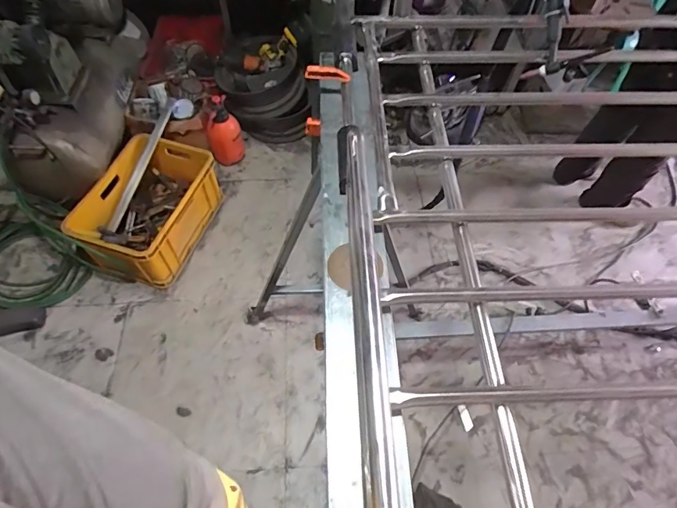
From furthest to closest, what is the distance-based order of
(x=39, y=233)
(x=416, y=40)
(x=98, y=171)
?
1. (x=39, y=233)
2. (x=98, y=171)
3. (x=416, y=40)

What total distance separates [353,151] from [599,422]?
1.469m

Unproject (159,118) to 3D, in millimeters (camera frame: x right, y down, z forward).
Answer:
(-790, -597, 1920)

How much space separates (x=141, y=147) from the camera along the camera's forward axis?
1837 millimetres

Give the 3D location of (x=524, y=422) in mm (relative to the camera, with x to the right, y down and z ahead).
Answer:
(643, 581, 1504)

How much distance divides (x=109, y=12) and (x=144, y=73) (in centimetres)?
37.3

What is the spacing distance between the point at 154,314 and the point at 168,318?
6.6 centimetres

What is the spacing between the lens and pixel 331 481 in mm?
525

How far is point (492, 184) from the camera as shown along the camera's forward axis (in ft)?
7.401

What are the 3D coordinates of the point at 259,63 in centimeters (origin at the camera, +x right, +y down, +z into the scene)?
(-37.2, -89.2, 204.3)

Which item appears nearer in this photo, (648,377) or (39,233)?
(648,377)

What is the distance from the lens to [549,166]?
2111 millimetres

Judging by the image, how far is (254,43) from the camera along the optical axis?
2.186m

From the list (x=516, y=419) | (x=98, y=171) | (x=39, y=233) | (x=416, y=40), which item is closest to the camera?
(x=416, y=40)

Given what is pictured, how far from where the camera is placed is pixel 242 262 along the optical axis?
1845 millimetres

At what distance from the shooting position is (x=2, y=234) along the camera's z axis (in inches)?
72.50

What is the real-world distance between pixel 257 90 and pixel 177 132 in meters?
0.401

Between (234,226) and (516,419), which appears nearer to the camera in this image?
(516,419)

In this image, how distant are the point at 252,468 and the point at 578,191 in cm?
184.7

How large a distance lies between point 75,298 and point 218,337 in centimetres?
60.1

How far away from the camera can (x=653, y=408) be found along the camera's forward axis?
1.559m

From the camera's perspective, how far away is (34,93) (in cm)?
143.9

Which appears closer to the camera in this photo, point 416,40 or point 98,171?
point 416,40
